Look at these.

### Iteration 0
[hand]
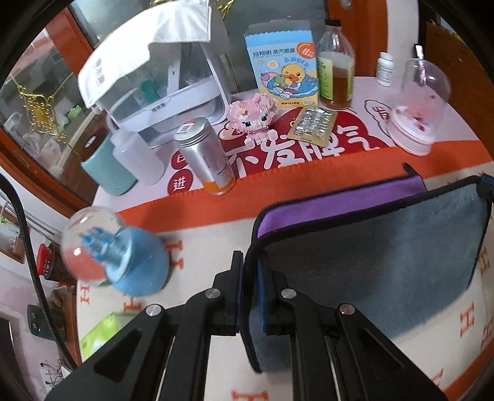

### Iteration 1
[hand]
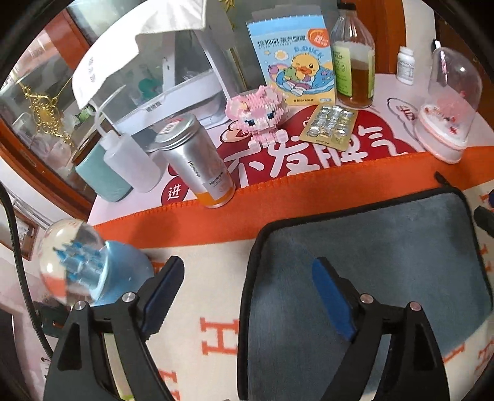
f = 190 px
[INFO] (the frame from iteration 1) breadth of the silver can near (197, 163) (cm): 5.0
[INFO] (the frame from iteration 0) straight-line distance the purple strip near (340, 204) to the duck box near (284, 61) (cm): 26.8
